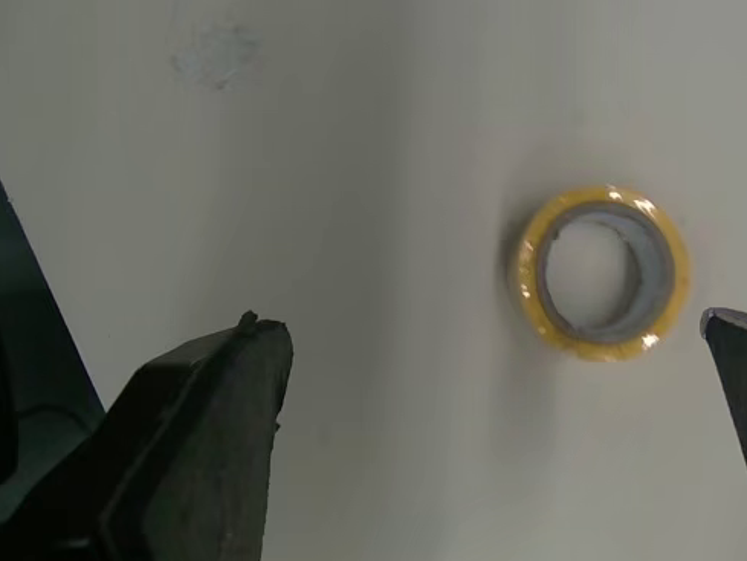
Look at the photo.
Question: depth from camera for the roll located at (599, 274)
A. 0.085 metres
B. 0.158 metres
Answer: B.

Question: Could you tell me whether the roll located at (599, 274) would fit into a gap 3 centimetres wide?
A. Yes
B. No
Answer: B.

